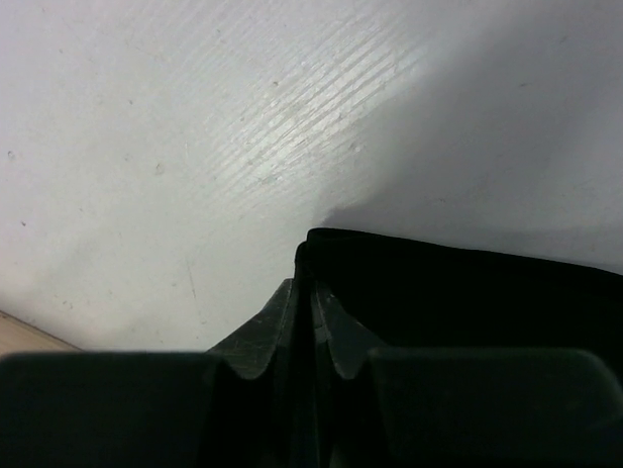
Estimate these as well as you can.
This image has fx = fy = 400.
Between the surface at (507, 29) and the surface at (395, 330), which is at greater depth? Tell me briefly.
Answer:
Farther: the surface at (395, 330)
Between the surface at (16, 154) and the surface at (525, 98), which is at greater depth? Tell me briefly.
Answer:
Farther: the surface at (16, 154)
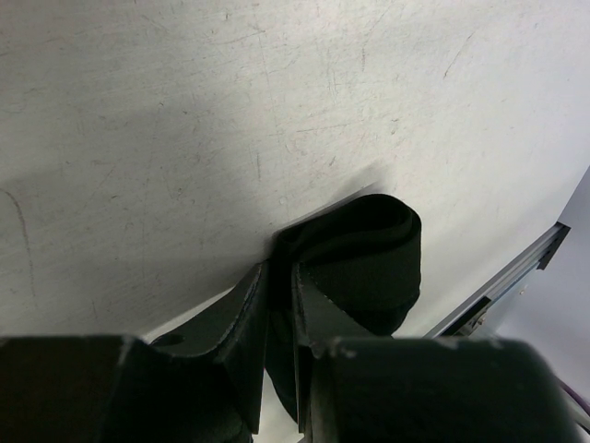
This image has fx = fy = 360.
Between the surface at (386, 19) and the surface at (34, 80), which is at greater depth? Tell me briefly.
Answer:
Farther: the surface at (386, 19)
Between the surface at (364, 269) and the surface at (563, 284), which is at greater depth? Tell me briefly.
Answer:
Farther: the surface at (563, 284)
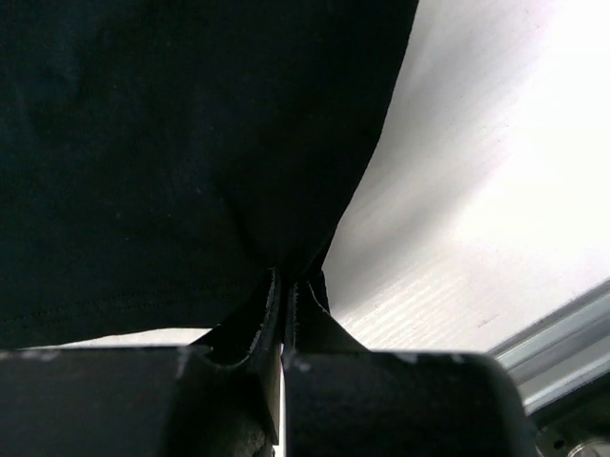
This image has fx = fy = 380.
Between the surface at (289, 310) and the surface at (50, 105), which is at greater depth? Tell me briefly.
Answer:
Farther: the surface at (50, 105)
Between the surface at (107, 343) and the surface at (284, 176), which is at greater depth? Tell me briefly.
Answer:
Farther: the surface at (107, 343)
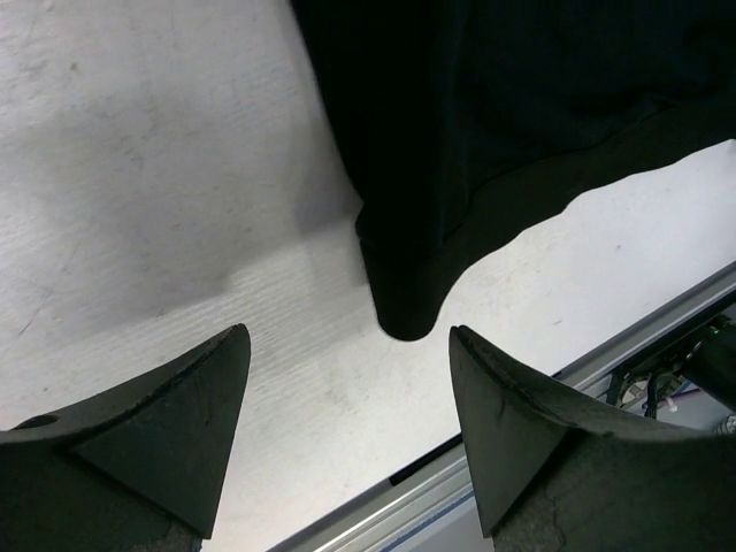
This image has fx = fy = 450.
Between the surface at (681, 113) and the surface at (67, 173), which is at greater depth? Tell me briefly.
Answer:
Farther: the surface at (681, 113)
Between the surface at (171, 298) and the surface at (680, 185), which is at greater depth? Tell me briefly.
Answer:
Farther: the surface at (680, 185)
